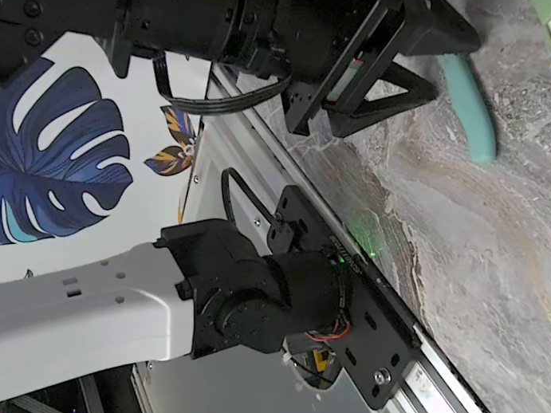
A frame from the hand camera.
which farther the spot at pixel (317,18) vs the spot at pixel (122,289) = The spot at pixel (122,289).
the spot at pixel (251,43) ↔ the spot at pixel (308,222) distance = 21.5cm.
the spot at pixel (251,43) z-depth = 28.0cm.
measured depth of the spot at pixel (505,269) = 31.7cm.
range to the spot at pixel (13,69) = 23.3cm.
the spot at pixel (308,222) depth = 47.1cm.
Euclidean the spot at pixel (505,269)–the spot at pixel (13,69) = 27.6cm.
